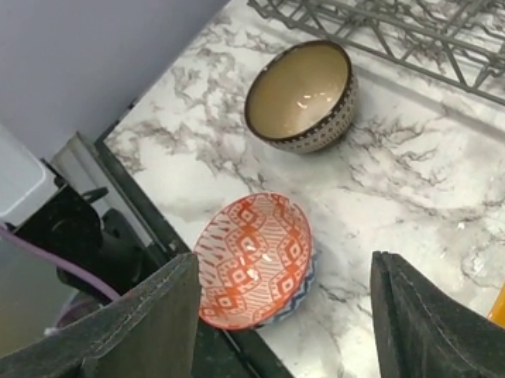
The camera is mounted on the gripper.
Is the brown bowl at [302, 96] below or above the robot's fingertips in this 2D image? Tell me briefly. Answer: The brown bowl at [302, 96] appears above the robot's fingertips in the 2D image.
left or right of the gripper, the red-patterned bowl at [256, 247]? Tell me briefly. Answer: From the hand's current position, the red-patterned bowl at [256, 247] is to the left.
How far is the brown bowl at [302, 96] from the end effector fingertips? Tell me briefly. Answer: The straight-line distance between the gripper tips and the brown bowl at [302, 96] is 42.3 cm.
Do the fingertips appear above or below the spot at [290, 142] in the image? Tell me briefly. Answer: In the image, the fingertips are below the spot at [290, 142].
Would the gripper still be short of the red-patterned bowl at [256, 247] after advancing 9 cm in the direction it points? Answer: yes
